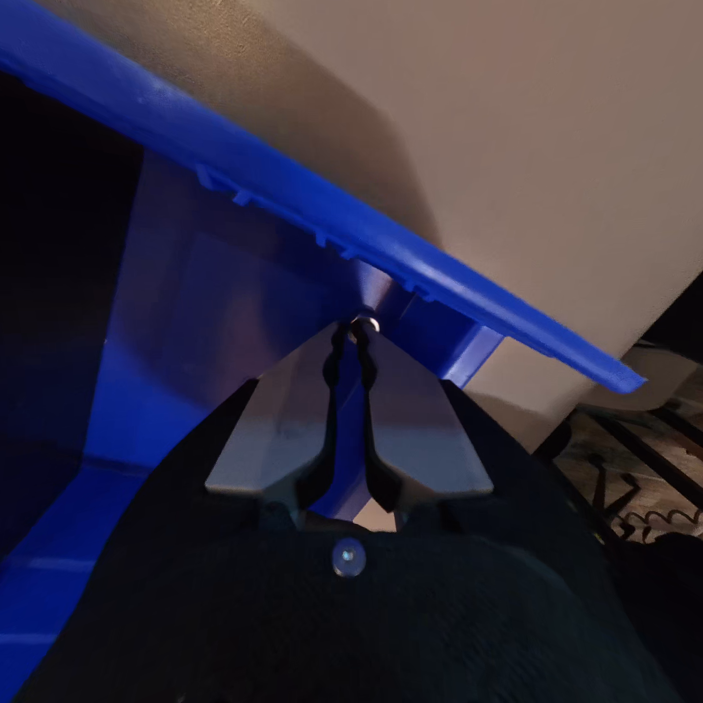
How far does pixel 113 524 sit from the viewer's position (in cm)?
16.3

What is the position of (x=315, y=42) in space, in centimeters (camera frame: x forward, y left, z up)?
(10.2, 1.3, 10.6)

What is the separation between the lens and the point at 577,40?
11.1 centimetres

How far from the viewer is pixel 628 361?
36.5 centimetres

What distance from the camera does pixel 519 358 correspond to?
0.611 feet

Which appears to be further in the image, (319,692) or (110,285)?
(110,285)

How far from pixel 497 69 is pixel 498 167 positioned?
0.033m

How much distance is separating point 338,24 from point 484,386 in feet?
0.616

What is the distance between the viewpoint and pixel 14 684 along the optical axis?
0.115m

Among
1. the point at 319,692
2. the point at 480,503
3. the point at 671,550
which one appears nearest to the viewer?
the point at 319,692

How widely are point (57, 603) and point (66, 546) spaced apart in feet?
0.078

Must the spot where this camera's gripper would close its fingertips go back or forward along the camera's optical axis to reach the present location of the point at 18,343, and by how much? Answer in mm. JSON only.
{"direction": "back", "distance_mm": 63}

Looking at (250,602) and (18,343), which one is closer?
(250,602)

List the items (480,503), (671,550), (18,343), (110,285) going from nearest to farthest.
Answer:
(480,503) → (18,343) → (110,285) → (671,550)

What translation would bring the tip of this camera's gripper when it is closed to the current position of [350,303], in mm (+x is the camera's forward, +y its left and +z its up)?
(-2, 0, 10)

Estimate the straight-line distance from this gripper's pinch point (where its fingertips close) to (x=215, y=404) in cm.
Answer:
9.1

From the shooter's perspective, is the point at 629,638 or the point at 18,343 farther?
the point at 18,343

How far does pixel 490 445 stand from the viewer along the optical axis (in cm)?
7.4

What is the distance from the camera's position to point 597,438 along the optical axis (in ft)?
4.885

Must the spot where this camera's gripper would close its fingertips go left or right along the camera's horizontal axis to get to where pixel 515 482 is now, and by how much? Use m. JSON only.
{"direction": "right", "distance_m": 0.037}

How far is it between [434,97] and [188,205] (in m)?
0.106

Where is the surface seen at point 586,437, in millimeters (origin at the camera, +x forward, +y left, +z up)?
(1472, -1170, -430)

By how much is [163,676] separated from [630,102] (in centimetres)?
22.1

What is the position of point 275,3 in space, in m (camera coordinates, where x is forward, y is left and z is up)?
(0.096, 0.025, 0.113)

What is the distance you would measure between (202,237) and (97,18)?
2.62 inches

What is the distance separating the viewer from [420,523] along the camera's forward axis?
5.7cm

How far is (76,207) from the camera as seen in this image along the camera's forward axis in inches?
3.52
